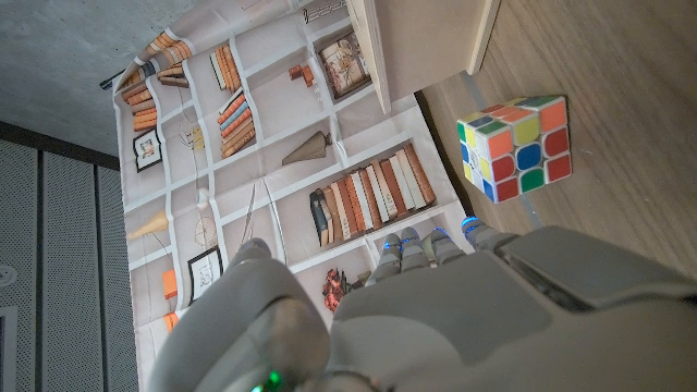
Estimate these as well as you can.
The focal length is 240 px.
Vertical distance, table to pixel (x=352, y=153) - 18.4 cm
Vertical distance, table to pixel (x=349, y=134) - 17.7 cm
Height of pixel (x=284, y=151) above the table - 34.6 cm
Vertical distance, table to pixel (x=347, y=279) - 27.0 cm
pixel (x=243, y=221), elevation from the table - 48.5 cm
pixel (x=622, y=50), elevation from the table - 0.0 cm
